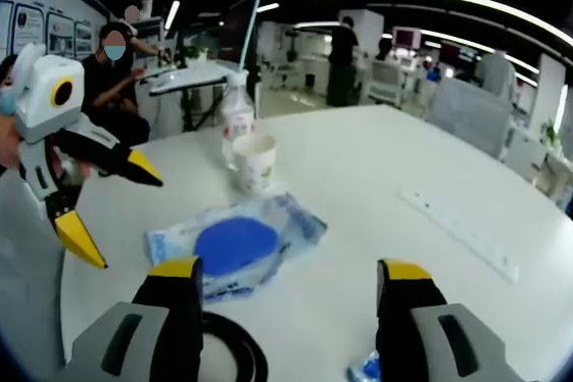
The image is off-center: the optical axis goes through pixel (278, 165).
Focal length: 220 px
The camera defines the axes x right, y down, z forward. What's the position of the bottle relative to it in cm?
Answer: (-8.2, -9.9, 34.4)
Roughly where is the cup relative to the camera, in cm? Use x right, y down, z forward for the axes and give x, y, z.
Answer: (-5.1, 0.1, 30.6)
